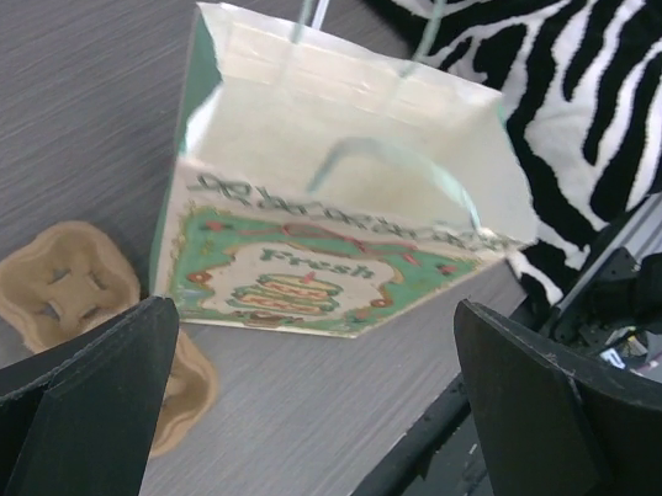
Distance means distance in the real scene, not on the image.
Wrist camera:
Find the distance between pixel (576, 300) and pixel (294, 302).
433 millimetres
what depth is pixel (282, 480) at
474 millimetres
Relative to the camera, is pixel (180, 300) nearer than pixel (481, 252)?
nope
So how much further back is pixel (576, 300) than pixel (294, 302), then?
242 millimetres
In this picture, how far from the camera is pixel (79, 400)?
88 millimetres
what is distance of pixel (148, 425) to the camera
124 millimetres
